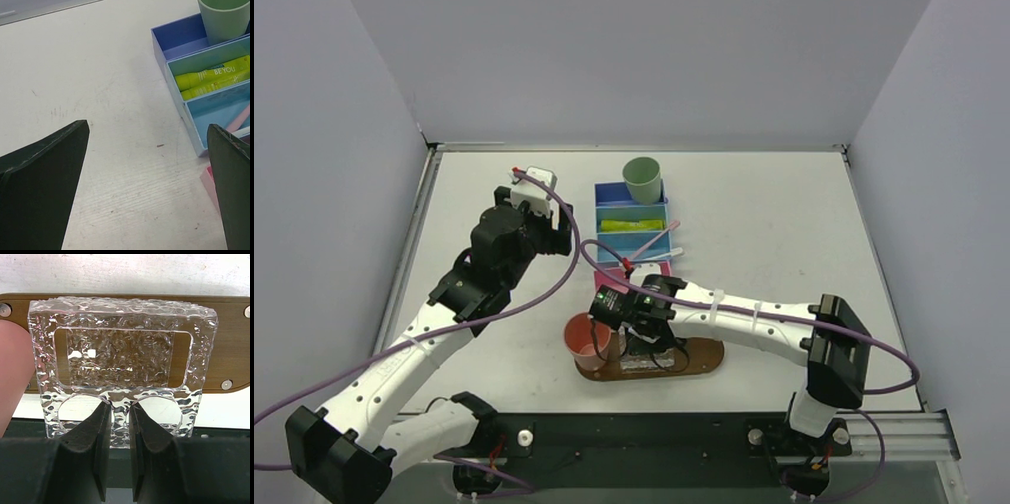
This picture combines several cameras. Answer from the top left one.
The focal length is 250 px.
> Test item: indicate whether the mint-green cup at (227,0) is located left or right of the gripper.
right
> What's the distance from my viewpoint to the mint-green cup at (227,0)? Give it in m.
0.411
